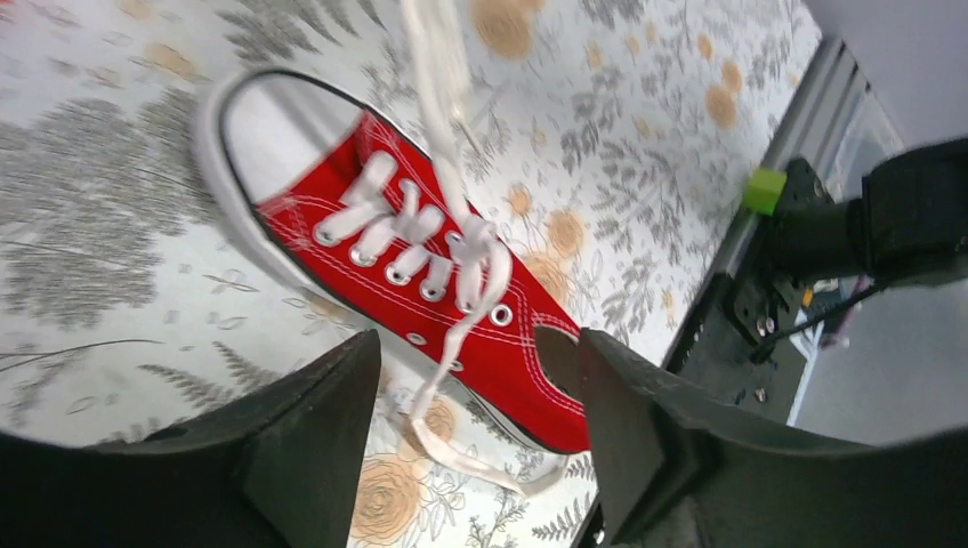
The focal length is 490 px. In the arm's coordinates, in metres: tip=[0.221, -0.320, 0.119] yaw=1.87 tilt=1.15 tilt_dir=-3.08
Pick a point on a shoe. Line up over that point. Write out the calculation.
Shoe: pixel (457, 285)
Where the gripper would land: (375, 358)
Error right in the image ≈ 0.011 m
Error up in the image ≈ 0.026 m
Image right, in the arm's axes = (cos(yaw), sin(yaw)) = (cos(1.87), sin(1.87)) = (-0.295, 0.956)
Image up, in the arm's axes = (-sin(yaw), cos(yaw)) = (-0.956, -0.295)
Move = error right × image right + error up × image up = 0.011 × (-0.295, 0.956) + 0.026 × (-0.956, -0.295) = (-0.028, 0.003) m
Goal = tip + move = (0.221, -0.320) + (-0.028, 0.003) = (0.193, -0.317) m
Distance to move = √((-0.028)² + 0.003²) = 0.028 m
Lined up to begin with (within 0.02 m)? 0.028 ≥ 0.02, so no
